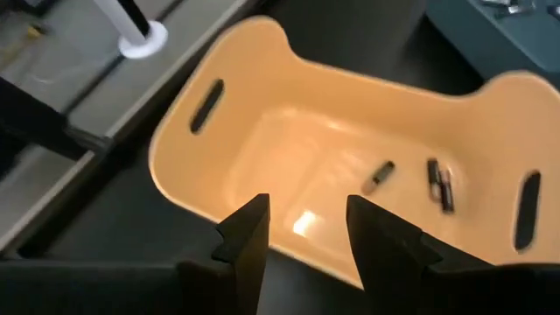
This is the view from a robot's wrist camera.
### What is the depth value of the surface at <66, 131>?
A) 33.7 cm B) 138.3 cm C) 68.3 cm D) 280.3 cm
A

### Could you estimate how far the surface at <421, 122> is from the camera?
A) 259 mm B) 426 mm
A

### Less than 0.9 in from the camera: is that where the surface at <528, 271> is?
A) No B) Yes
A

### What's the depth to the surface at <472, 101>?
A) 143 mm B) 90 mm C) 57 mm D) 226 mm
D

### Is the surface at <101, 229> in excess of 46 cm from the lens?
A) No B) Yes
A

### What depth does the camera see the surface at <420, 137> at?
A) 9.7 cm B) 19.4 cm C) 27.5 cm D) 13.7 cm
C

